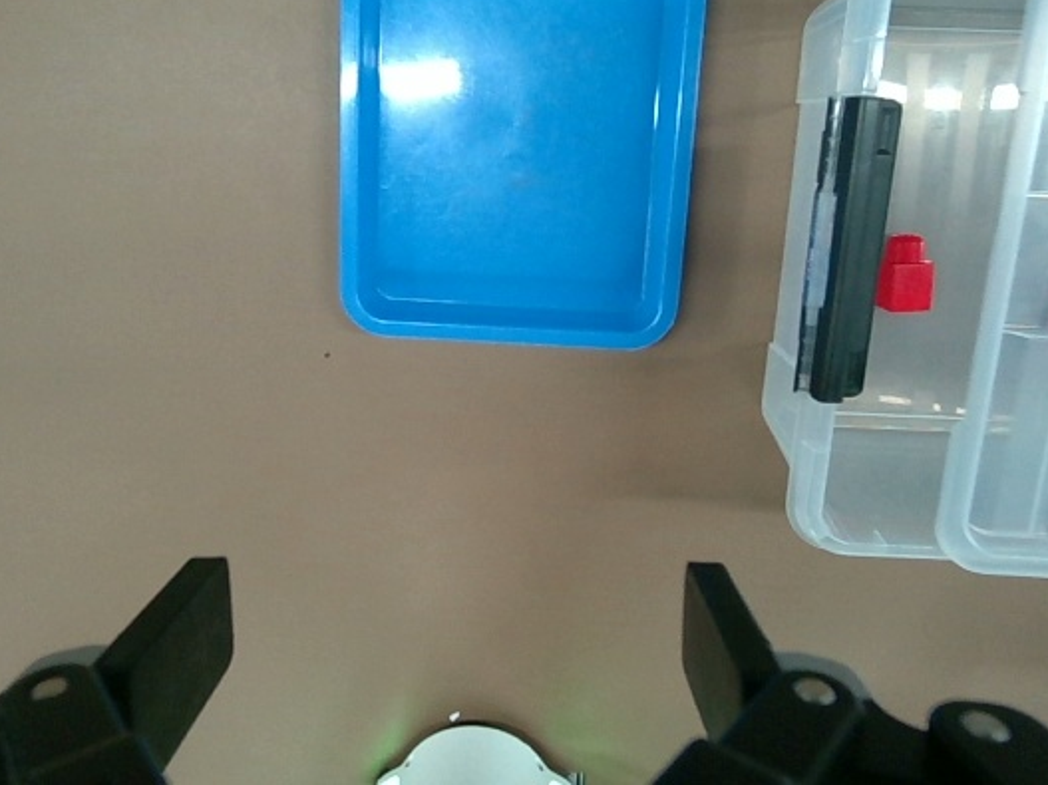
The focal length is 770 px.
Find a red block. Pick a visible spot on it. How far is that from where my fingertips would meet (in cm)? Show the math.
Where the fingertips would meet: pixel (457, 607), depth: about 16.4 cm
Red block: pixel (901, 271), depth: about 57.4 cm
Ahead = object depth - fingertip depth = 57.4 - 16.4 = 41.0 cm
Right of the fingertips: about 30.7 cm
Down from the fingertips: about -9.6 cm
Straight-line distance = sqrt(ahead^2 + right^2 + down^2) = sqrt(41.0^2 + 30.7^2 + (-9.6)^2) = 52.1 cm
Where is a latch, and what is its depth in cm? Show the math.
Position in the image: (850, 247)
Edges: (825, 403), (865, 95)
Size in the image = sqrt((865 - 825)^2 + (403 - 95)^2) = 311 px
Real size: about 17.8 cm
Distance from the camera = focal length * real size / size in the image = 770 * 17.8 / 311 = 44.1 cm
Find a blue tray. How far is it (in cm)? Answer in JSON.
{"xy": [527, 128], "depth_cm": 59.8}
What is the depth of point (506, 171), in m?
0.606
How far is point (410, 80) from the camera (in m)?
0.593
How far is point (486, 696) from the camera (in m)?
0.714
